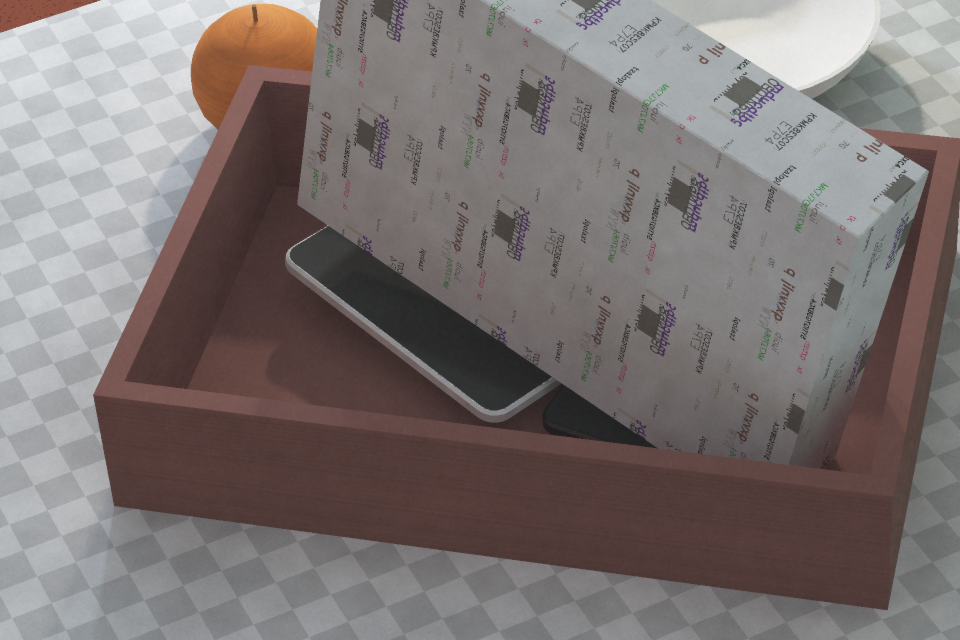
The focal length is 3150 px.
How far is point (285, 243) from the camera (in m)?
1.680
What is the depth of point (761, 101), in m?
1.402
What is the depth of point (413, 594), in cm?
148.9
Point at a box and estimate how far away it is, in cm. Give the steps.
Pixel: (616, 208)
Edge pixels: (318, 17), (868, 355)
Span in the image = sqrt((868 - 318)**2 + (355 - 17)**2) = 646 px
Physical span ~ 30.7 cm
Distance = focal length * physical span / span in the image = 3150 * 30.7 / 646 = 149.7 cm
